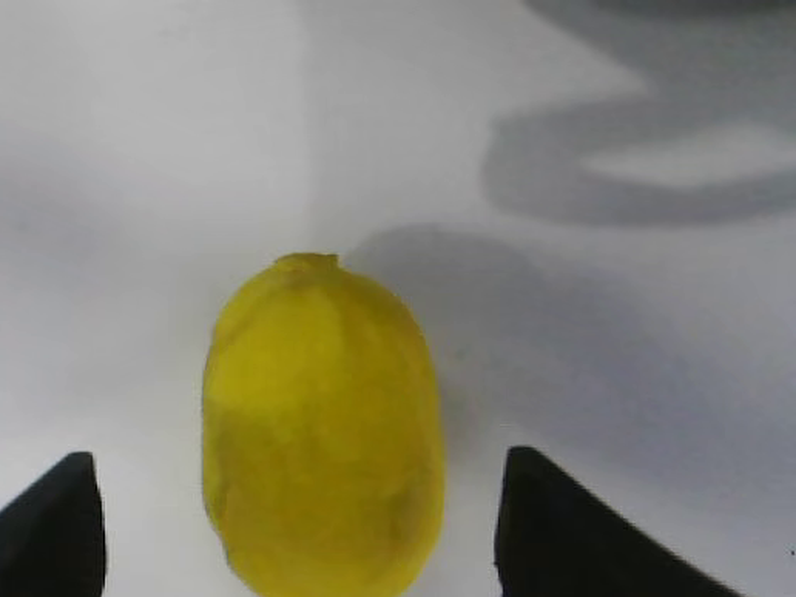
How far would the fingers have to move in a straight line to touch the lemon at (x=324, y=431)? The gap is 13 mm.
